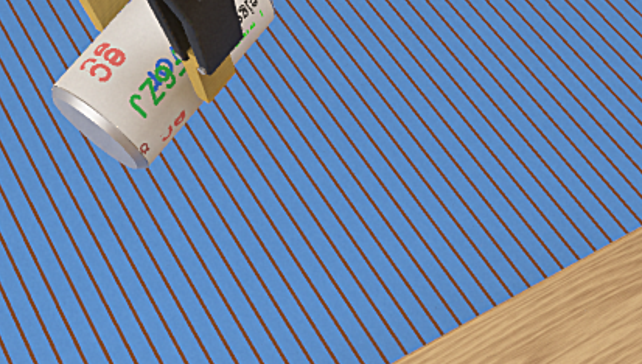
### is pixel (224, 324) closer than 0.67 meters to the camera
No.

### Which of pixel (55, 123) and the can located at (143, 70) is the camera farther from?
Pixel (55, 123).

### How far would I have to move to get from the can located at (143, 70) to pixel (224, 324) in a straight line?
0.88 meters.

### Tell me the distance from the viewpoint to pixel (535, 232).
1.44 meters.

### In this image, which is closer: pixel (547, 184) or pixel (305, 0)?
Pixel (547, 184).

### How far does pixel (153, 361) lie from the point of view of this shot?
1.34 meters.

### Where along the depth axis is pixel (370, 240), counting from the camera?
1.44 meters.

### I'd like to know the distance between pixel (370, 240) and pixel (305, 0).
0.49 meters.

